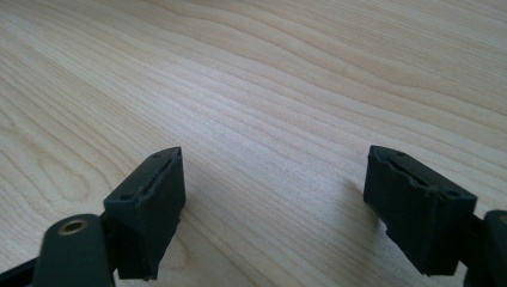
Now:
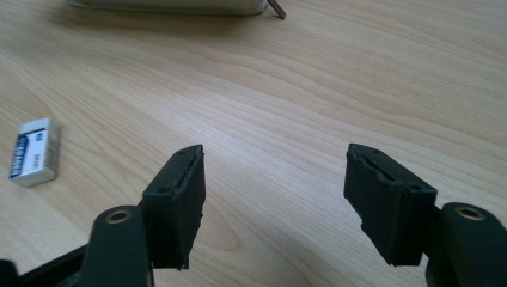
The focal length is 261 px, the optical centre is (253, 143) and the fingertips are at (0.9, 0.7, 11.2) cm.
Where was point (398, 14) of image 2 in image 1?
out of view
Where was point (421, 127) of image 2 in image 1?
[440, 103]
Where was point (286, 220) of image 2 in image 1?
[255, 225]
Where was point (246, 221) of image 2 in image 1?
[202, 227]
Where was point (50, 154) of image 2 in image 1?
out of view
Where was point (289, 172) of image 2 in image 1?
[265, 160]
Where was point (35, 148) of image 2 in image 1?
out of view
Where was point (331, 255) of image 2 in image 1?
[316, 276]
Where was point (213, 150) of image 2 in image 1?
[165, 128]
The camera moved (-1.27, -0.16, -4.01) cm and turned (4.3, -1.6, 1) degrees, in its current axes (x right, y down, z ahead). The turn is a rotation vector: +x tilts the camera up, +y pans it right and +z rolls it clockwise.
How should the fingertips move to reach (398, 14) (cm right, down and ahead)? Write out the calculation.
Same point in image 1: out of view, so can't triangulate
Depth by eye ~ 24.0 cm
Right of the camera ~ 13.6 cm
Down from the camera ~ -12.0 cm
From the fingertips = (right, down, depth) - fingertips = (13.6, -12.0, 24.0) - (0.9, 0.7, 11.2) = (12.7, -12.7, 12.8) cm
Would the fingertips close on that exact spot? no
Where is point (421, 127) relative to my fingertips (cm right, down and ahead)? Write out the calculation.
Same point in image 1: (440, 103)
Lens distortion: small
Corrected for the turn = (440, 103) rotated by (-4.3, 1.6, -1) degrees = (449, 119)
Shift in x = 449 - 421 = 28 px
Pixels from centre = 449 - 253 = 196 px
Depth = (focal length * move right - pixels from centre * move ahead) / shift = (261 * (-1.27) - 196 * (-4.01)) / 28 = (-331.47 - (-785.96)) / 28 = 454.49 / 28 = 16.2 cm
Right of the camera ~ 10.6 cm
Down from the camera ~ -1.0 cm
From the fingertips = (right, down, depth) - fingertips = (10.6, -1.0, 16.2) - (0.9, 0.7, 11.2) = (9.7, -1.7, 5.0) cm
Would the fingertips close on that exact spot? no
